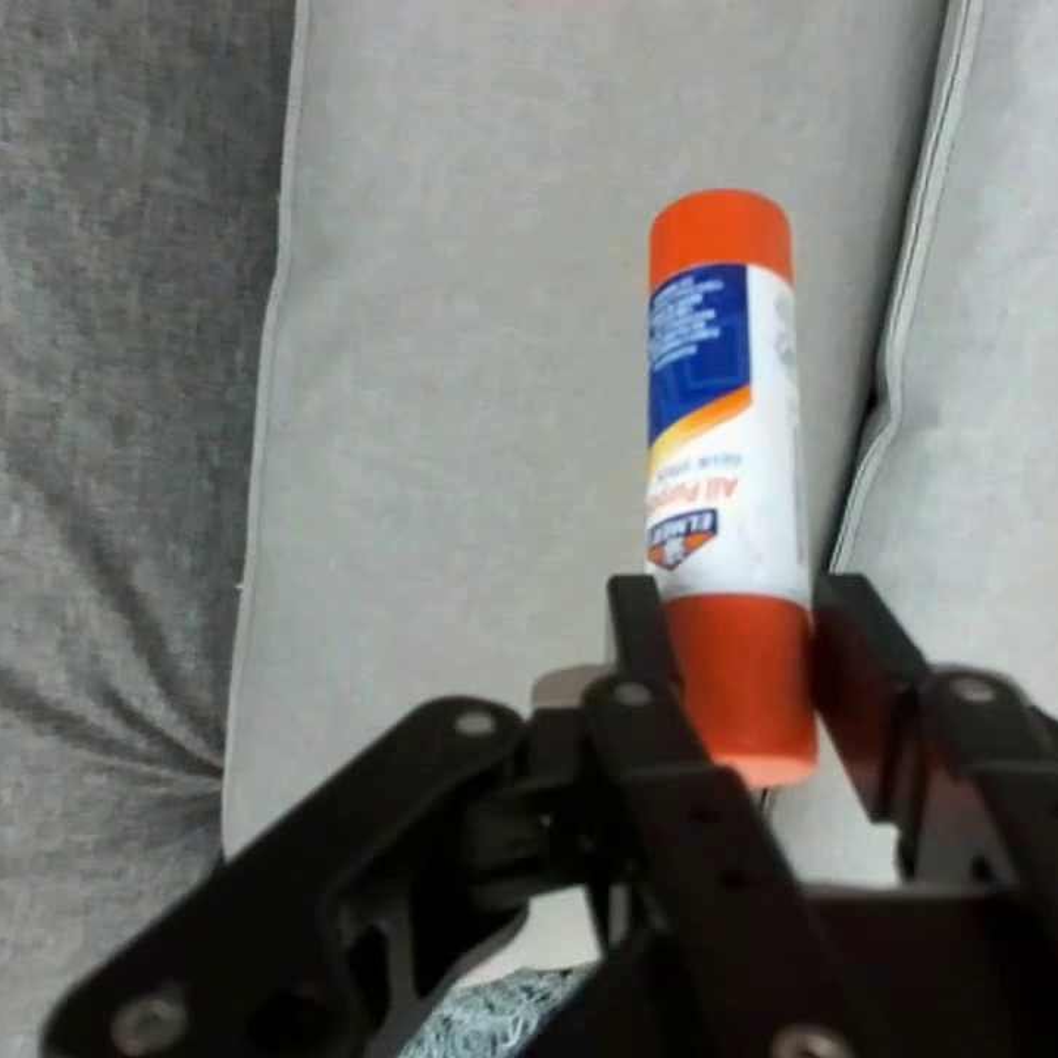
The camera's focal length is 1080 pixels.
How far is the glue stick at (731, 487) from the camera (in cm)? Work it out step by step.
True size: about 2.4 cm
Endpoints: (647, 493), (798, 484)
Size in pixels = sqrt((798 - 647)^2 + (493 - 484)^2) = 151 px
Distance = focal length * true size / size in pixels = 1080 * 2.4 / 151 = 17.2 cm
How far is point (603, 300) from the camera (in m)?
0.447
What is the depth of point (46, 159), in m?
0.553
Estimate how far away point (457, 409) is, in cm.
46.3
